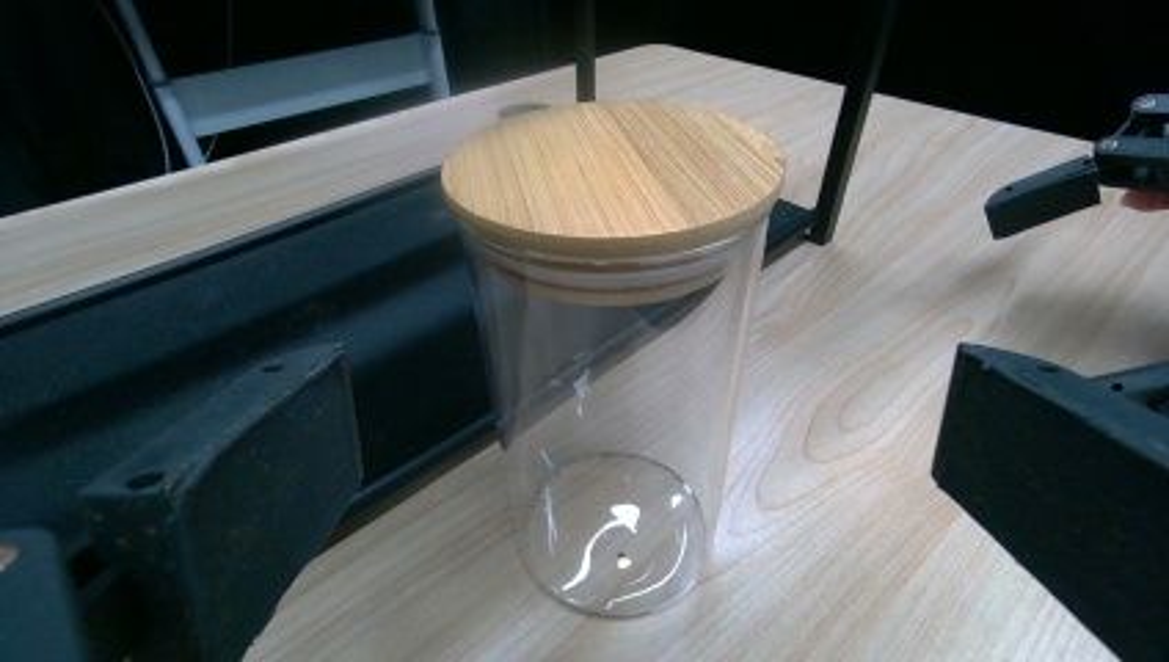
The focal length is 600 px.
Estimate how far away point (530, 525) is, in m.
0.165
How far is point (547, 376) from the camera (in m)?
0.123
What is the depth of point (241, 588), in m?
0.064
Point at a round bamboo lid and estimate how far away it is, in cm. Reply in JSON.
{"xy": [610, 180], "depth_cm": 11.0}
